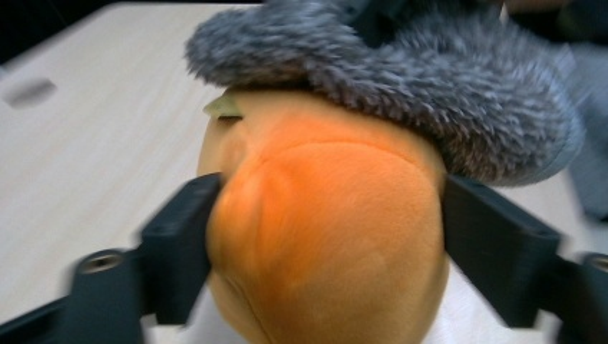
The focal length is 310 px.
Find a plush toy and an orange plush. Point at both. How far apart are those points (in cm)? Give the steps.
Plush toy: pixel (347, 122), depth ≈ 9.5 cm
Orange plush: pixel (326, 234), depth ≈ 7.0 cm
Gap across the image ≈ 3.0 cm
Depth gap = 9.5 − 7.0 = 2.5 cm
Total distance = √(gap across the image² + depth gap²) = √(3.0² + 2.5²) = 3.9 cm
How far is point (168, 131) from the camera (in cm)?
28.0
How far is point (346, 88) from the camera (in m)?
0.09
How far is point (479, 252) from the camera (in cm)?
7.6
